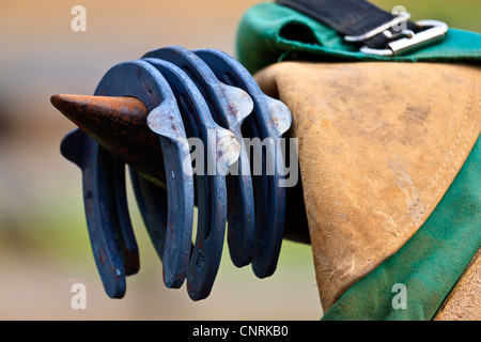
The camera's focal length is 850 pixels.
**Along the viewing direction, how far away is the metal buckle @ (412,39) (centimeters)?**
57.8 cm

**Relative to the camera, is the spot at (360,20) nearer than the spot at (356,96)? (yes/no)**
no

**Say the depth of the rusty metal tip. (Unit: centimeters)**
48.2 cm

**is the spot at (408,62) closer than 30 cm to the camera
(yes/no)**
no

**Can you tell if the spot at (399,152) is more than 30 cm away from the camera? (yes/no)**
yes

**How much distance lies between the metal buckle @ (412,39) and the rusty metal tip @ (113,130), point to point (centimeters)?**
22.1 cm

